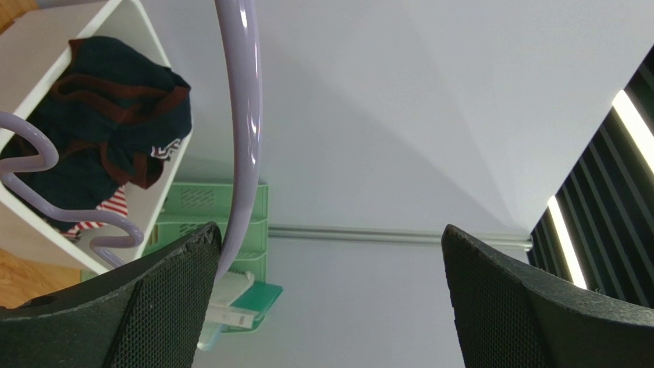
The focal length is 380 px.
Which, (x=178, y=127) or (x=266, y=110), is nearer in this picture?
(x=178, y=127)

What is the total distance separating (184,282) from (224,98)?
0.65 m

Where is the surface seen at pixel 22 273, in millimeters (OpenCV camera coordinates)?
(-458, 135, 568)

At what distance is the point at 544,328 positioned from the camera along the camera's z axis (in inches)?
2.97

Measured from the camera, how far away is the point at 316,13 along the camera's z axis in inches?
22.39

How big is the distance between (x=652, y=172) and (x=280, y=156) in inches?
85.62

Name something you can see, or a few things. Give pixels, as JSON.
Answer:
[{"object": "bare lilac hanger", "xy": [241, 102]}]

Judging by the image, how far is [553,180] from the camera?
821 millimetres

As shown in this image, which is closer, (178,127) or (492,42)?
(178,127)

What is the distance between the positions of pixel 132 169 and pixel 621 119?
2.73m

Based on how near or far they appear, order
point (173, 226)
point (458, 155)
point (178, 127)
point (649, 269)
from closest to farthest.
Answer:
point (178, 127)
point (458, 155)
point (173, 226)
point (649, 269)

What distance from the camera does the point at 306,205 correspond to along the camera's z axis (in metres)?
0.96

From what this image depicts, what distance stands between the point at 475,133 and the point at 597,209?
235.5 centimetres

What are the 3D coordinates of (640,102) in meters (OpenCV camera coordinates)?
(1.861, -0.486, 2.191)

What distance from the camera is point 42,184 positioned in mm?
440

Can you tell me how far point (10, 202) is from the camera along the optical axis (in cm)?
37.4

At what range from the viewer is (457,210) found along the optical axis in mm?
933

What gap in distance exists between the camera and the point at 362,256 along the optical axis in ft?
3.27
